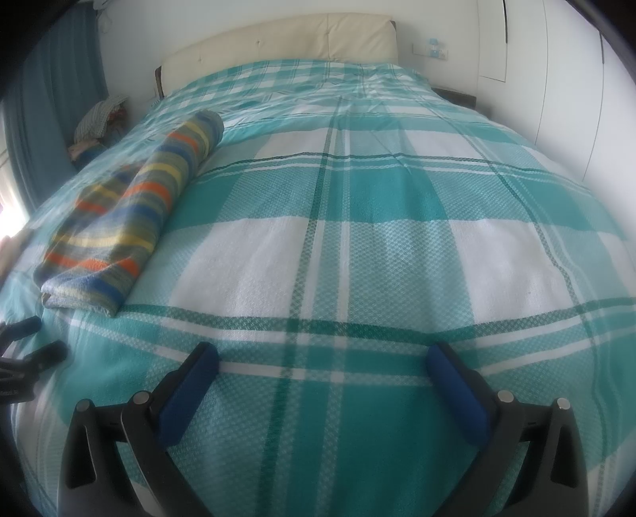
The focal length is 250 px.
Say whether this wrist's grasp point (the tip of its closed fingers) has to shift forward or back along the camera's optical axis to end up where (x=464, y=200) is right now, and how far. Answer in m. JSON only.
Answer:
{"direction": "forward", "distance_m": 0.023}

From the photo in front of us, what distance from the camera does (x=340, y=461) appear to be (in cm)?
6.5

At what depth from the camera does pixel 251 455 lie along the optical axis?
0.216 feet

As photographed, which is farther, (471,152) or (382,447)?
(471,152)

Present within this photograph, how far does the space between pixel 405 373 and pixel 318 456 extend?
4.5 centimetres

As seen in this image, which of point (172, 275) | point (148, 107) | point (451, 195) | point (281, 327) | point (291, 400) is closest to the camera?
point (291, 400)

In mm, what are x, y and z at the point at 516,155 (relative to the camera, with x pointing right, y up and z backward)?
(231, 143, -198)

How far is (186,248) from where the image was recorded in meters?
0.146

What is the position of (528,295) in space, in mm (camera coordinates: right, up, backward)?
(112, -11, -99)

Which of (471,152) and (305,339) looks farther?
(471,152)

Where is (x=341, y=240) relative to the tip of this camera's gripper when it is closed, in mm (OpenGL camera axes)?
(9, 56, -7)

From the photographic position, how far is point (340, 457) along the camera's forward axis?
6.7 centimetres

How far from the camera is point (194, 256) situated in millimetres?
139

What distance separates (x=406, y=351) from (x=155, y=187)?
0.214m

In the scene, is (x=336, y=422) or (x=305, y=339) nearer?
(x=336, y=422)

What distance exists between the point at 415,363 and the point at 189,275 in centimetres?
12.6

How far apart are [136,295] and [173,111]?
1.387 m

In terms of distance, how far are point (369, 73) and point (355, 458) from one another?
133.8 cm

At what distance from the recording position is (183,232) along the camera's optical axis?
15.9 centimetres

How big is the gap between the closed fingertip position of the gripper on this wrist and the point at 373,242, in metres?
0.061

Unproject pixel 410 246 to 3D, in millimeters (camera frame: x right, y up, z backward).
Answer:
(48, 16, -130)

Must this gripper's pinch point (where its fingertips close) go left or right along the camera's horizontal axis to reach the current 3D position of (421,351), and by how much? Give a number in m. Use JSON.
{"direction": "right", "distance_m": 0.039}

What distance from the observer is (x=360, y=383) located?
8.4 cm

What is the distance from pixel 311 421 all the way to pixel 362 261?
0.081 meters

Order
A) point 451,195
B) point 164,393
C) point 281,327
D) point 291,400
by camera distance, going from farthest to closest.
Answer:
point 451,195 → point 281,327 → point 291,400 → point 164,393

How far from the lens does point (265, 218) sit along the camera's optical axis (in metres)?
0.155

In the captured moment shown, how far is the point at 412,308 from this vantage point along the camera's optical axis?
0.345 feet
